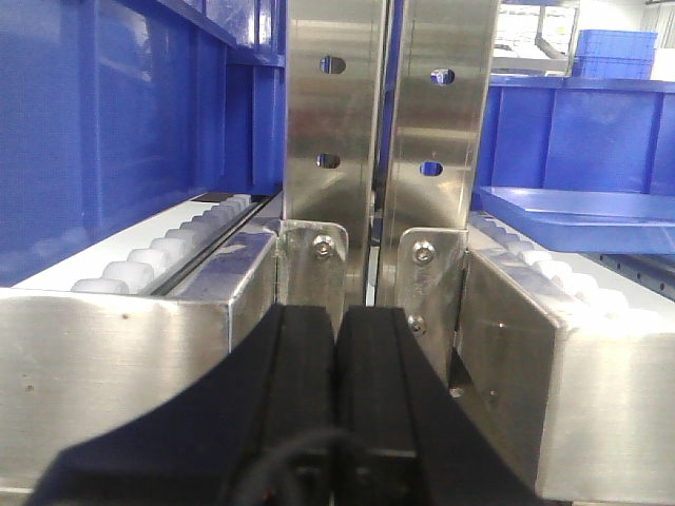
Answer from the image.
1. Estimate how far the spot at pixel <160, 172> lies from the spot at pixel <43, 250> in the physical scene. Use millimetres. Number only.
162
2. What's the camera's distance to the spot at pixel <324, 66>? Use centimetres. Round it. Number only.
26
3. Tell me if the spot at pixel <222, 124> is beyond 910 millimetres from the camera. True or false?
False.
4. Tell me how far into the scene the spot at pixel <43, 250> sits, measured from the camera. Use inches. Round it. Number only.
11
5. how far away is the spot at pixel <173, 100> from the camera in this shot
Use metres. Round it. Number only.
0.43
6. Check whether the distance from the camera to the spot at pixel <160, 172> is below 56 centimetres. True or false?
True.
